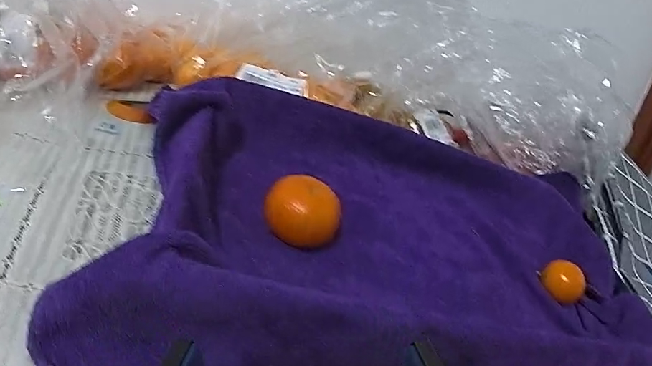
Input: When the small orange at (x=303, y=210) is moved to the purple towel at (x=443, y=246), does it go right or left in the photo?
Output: right
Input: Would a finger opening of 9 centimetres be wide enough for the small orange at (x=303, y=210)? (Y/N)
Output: Y
